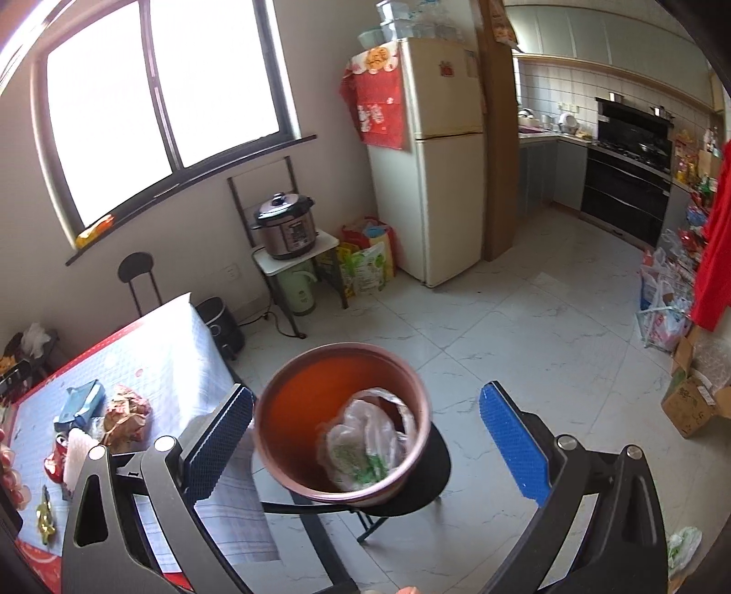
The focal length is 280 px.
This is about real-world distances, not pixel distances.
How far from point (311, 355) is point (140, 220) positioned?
4.257 feet

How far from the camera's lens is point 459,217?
4.676 ft

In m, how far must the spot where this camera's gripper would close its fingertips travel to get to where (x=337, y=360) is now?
0.347

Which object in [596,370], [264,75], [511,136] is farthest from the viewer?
[511,136]

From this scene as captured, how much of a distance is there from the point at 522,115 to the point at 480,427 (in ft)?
9.876

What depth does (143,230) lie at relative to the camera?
1078mm

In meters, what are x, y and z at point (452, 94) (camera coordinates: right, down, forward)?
(0.410, -0.973, 0.998)

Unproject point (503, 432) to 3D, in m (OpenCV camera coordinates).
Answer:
(0.051, 0.047, 0.087)

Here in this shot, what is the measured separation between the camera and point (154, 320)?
0.576 metres

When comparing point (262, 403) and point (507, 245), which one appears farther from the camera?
point (507, 245)

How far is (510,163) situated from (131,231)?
2163 millimetres

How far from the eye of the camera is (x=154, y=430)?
1.088 feet

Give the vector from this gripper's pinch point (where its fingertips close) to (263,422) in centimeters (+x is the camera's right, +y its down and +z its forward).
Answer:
(-15.2, 14.3, 25.0)

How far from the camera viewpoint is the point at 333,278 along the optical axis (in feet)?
5.262

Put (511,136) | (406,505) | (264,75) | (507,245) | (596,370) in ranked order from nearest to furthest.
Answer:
(406,505)
(596,370)
(264,75)
(511,136)
(507,245)

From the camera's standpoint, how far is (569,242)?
5.870ft

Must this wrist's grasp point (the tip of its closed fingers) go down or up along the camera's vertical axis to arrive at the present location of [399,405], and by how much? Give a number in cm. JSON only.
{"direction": "down", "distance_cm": 12.2}

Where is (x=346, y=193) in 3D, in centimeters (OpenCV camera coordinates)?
(-10.9, -68.7, 165.6)

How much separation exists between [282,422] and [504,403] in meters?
0.408

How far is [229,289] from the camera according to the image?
5.091 ft

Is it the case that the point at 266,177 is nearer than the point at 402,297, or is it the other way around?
the point at 266,177

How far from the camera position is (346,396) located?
0.483 m

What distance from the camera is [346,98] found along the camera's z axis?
1.248 metres

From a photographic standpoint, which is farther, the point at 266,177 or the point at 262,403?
the point at 266,177

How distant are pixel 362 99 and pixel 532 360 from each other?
5.151ft

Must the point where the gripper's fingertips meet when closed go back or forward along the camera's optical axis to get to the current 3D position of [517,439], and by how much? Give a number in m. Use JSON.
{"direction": "back", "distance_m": 0.053}

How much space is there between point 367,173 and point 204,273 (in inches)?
45.42
